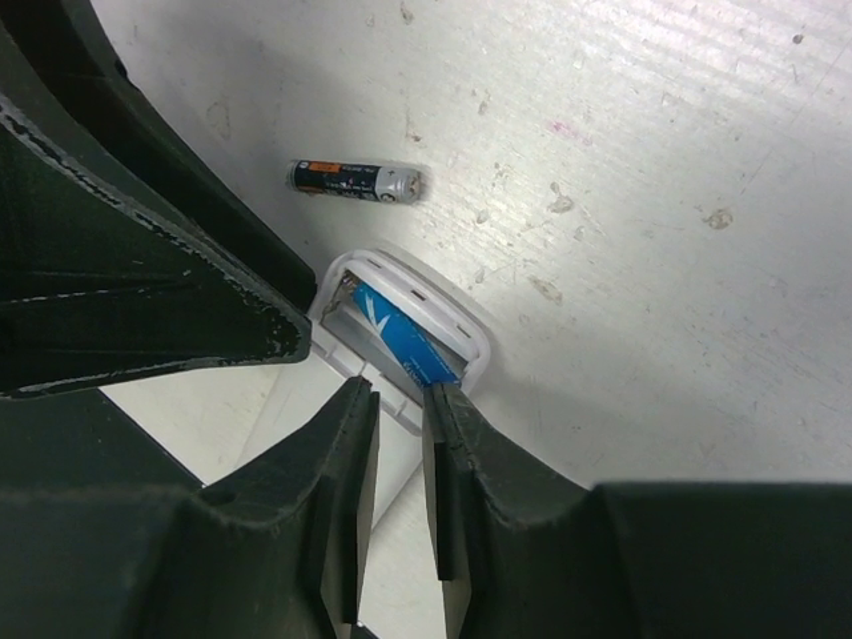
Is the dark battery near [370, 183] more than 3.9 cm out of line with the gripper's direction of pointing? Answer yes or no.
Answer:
no
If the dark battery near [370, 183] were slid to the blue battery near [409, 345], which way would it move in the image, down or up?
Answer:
down
